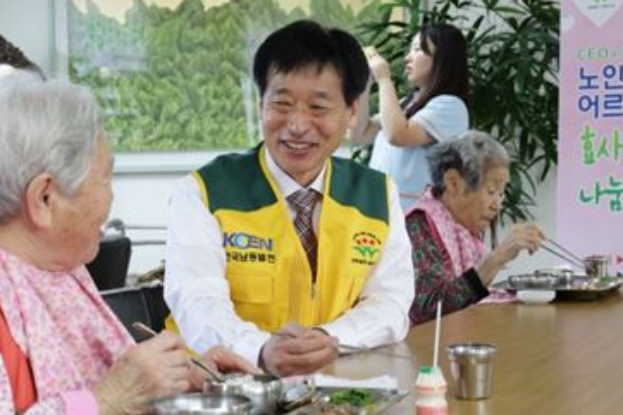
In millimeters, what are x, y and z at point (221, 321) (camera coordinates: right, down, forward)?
(-177, 223, 2464)

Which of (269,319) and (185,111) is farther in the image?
(185,111)

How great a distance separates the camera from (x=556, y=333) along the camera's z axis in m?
2.79

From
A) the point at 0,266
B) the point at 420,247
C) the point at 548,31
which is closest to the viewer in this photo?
the point at 0,266

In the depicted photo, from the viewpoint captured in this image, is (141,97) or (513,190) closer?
(513,190)

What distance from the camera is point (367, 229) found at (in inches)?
107

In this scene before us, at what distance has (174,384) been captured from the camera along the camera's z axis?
5.65 feet

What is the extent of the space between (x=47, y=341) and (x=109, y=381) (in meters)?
0.13

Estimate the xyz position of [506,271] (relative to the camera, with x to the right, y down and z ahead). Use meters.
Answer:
(1.05, 0.34, 6.80)

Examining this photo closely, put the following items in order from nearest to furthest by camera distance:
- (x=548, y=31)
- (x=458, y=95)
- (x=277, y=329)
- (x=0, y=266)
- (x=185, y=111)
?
(x=0, y=266), (x=277, y=329), (x=458, y=95), (x=548, y=31), (x=185, y=111)

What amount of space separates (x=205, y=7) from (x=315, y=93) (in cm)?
494

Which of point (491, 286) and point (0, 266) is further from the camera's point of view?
point (491, 286)

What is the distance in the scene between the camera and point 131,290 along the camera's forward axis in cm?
283

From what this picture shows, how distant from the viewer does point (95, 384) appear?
1768mm

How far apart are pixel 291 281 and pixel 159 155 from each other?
16.9 ft

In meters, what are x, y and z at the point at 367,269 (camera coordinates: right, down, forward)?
(0.12, 0.13, 2.72)

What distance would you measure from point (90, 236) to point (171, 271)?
30.5 inches

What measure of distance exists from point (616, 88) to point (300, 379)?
347 cm

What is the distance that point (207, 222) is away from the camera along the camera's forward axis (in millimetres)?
2628

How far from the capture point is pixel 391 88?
5.07 metres

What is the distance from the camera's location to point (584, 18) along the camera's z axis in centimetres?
534

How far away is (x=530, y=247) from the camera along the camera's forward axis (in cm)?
354

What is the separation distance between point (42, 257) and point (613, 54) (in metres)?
3.91
